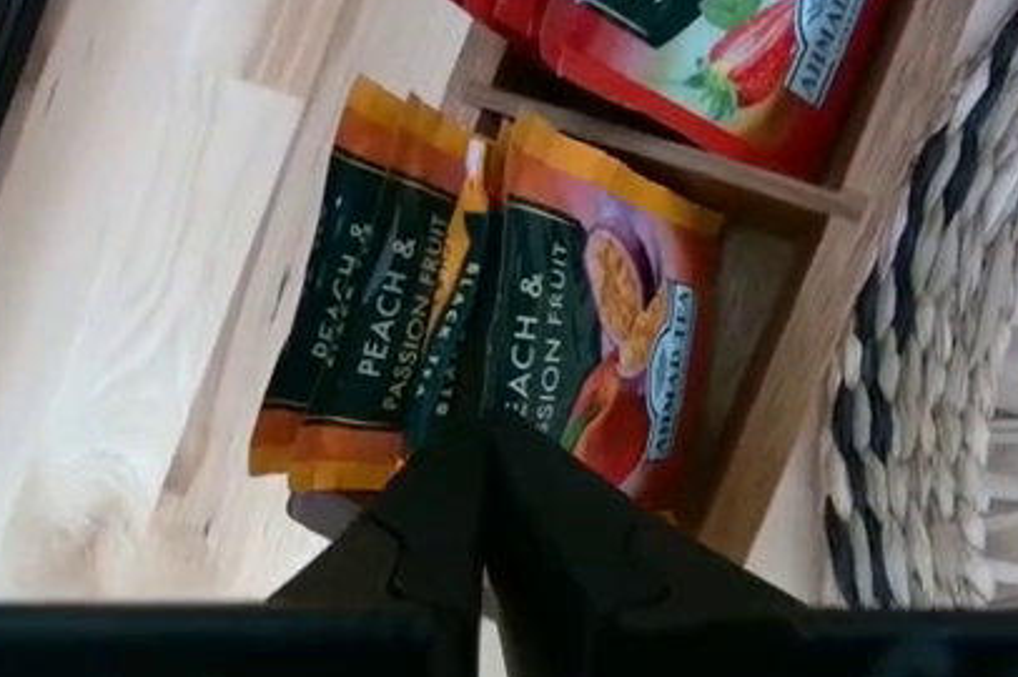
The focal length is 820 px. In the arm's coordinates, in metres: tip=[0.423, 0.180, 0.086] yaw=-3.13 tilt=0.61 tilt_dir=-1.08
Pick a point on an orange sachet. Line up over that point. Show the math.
Orange sachet: at (477, 226)
Where the gripper would land: (568, 454)
Error right in the picture: about -0.004 m
Error up in the picture: about 0.034 m
Picture right, in the arm's axes = (cos(yaw), sin(yaw)) = (cos(-3.13), sin(-3.13)) = (-1.000, -0.012)
Picture up, in the arm's axes = (-sin(yaw), cos(yaw)) = (0.012, -1.000)
Move = error right * picture right + error up * picture up = -0.004 * (-1.000, -0.012) + 0.034 * (0.012, -1.000) = (0.004, -0.034) m
New position = tip + move = (0.423, 0.180) + (0.004, -0.034) = (0.427, 0.146) m
Distance to move = sqrt(0.004^2 + (-0.034)^2) = 0.034 m
Lined up before moving (within 0.02 m)? 0.034 >= 0.02, so no
